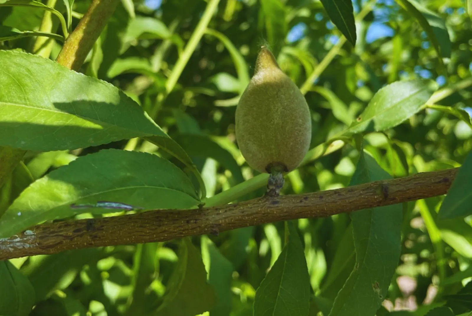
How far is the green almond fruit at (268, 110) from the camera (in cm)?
29.0
